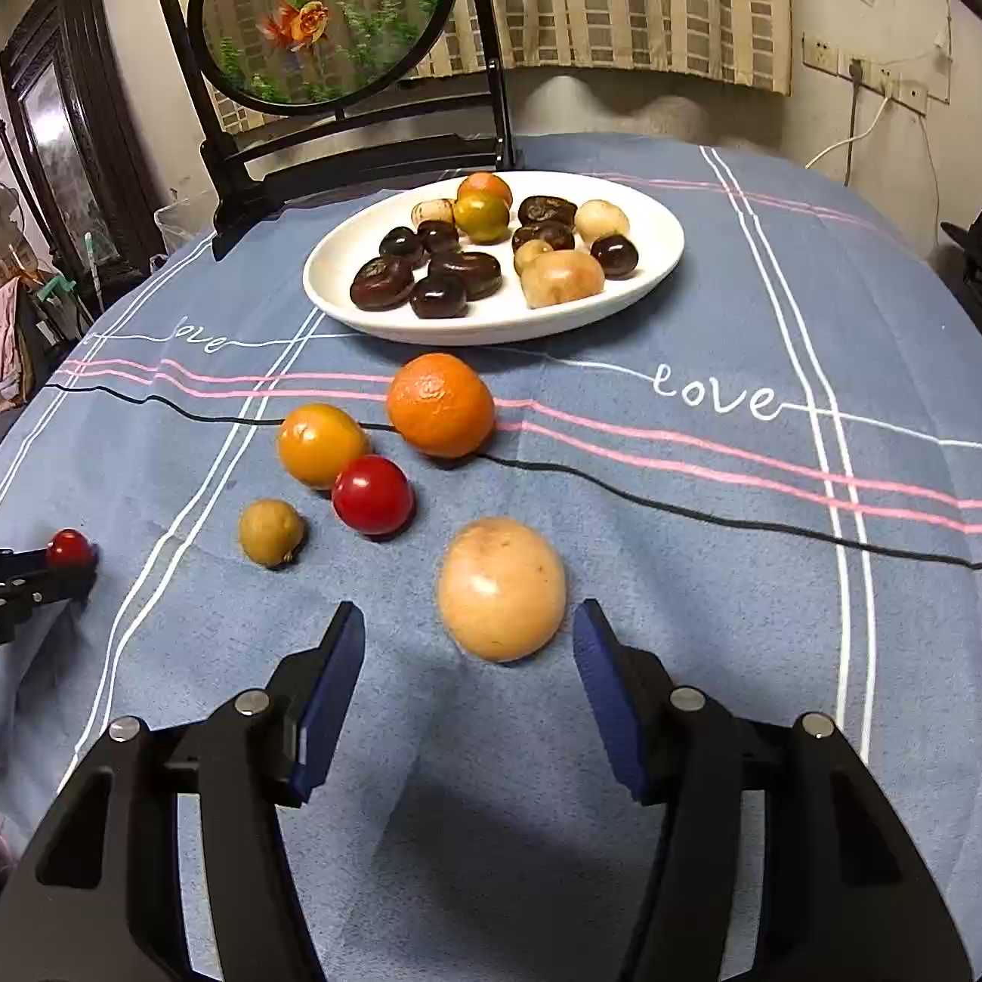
**Question:** Measured side to side, is the tan round fruit at (502, 585) larger than 90 millimetres?
**Answer:** No

**Question:** Measure the tan round fruit at (502, 585) to the white plate at (498, 319), straight line. Reply in plain English.
**Answer:** Roughly 125 millimetres.

**Question:** Which one is closer to the lens, the black stand at (246, 199) or the tan round fruit at (502, 585), in this image? Reply in plain English.
**Answer:** The tan round fruit is in front.

